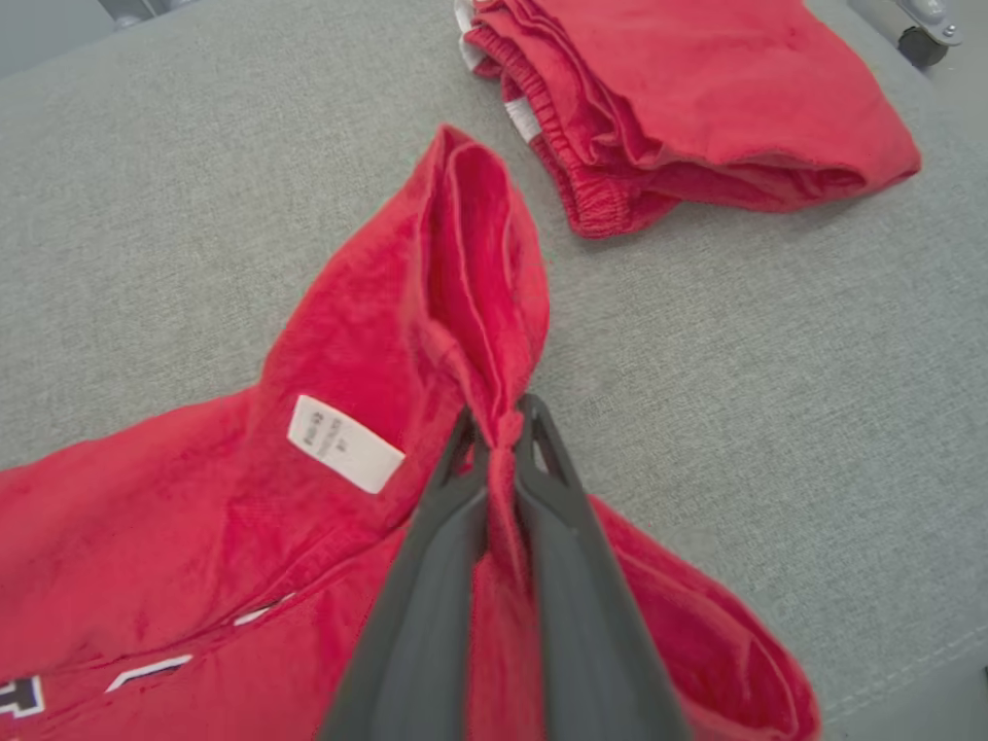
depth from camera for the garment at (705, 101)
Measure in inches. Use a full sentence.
The depth at the garment at (705, 101) is 6.9 inches.
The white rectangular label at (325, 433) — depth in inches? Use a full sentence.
From where the picture was taken, the white rectangular label at (325, 433) is about 5.8 inches away.
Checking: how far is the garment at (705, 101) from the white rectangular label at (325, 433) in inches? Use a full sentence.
The 3D distance between the garment at (705, 101) and the white rectangular label at (325, 433) comes to 6.7 inches.
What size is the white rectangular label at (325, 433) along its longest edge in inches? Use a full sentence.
Based on the photo, the length of the white rectangular label at (325, 433) is estimated at 1.3 inches.
